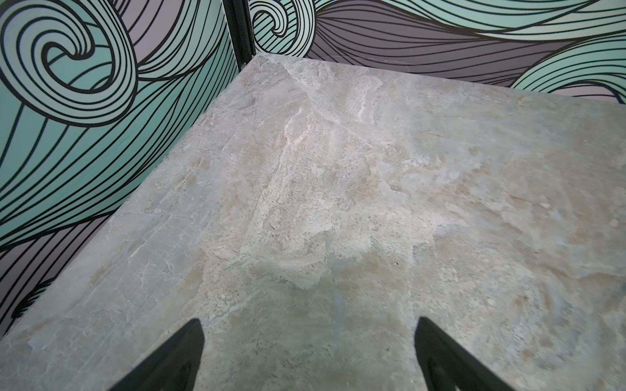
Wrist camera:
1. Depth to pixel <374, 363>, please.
~141 mm.
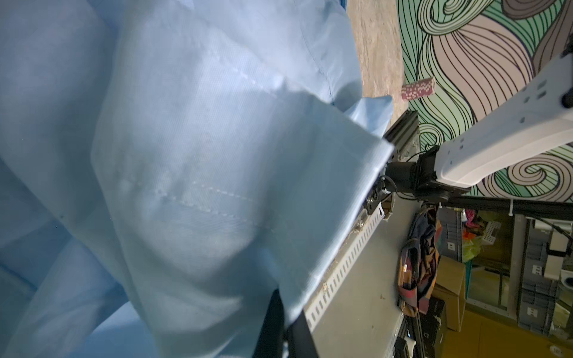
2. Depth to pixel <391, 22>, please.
~472 mm.
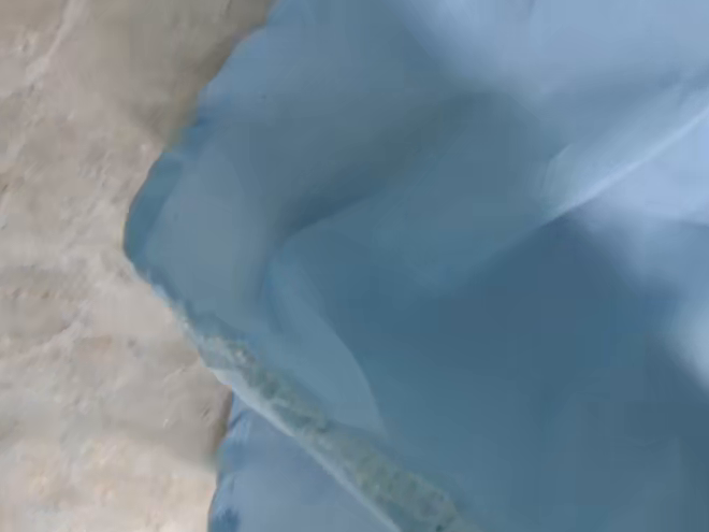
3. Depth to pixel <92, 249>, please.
~273 mm.
